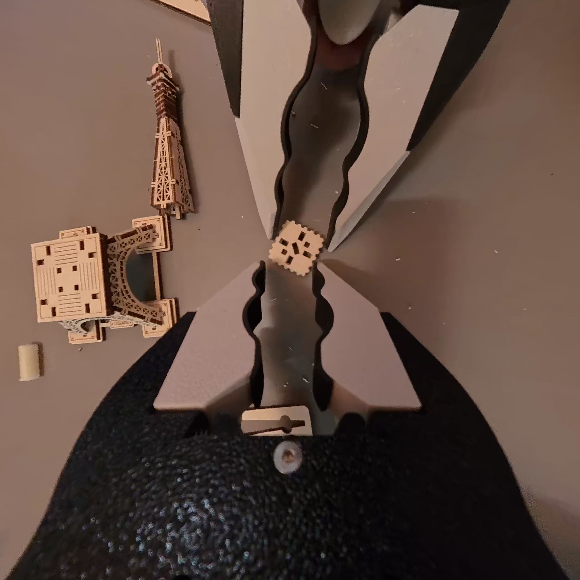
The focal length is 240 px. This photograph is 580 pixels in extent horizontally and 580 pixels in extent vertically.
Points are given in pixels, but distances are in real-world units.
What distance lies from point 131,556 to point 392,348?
0.248ft

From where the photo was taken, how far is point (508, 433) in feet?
0.465

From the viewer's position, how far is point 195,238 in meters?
0.169

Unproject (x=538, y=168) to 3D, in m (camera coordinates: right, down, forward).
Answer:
(0.143, -0.070, 0.141)

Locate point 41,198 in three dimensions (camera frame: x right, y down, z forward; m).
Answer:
(-0.188, -0.069, 0.184)

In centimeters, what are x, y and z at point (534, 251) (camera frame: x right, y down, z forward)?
(14.1, -2.2, 14.1)

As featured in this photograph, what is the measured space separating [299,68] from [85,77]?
19.3cm

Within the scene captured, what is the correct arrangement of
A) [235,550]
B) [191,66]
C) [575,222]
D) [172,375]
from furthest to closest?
[191,66], [575,222], [172,375], [235,550]

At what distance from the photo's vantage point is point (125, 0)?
6.92 inches

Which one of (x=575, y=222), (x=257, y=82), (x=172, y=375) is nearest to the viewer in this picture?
(x=172, y=375)

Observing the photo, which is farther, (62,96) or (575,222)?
(62,96)

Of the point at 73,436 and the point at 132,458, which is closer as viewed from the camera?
the point at 132,458

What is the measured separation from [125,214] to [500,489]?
0.741 feet

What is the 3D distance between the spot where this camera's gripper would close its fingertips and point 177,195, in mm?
83

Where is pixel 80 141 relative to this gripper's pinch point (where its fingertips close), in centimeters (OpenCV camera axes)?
(-15.5, -9.6, 2.8)

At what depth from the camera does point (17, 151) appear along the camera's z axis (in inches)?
7.37

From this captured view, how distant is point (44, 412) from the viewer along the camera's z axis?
0.601 ft

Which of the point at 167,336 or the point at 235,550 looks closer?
the point at 235,550

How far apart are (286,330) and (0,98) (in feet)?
0.938

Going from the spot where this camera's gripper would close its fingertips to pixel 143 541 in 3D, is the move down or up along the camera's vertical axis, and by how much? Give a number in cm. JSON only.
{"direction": "down", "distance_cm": 5.5}

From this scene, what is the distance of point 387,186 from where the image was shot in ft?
0.499

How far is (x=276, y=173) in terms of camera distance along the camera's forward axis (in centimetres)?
11.7

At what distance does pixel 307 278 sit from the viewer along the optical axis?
0.520ft

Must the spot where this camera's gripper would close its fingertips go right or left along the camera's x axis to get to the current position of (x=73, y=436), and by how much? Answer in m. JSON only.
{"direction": "left", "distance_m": 0.160}

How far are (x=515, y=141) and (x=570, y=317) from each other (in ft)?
0.348

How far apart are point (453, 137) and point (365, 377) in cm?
16.0

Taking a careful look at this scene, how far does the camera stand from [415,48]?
8.5 centimetres
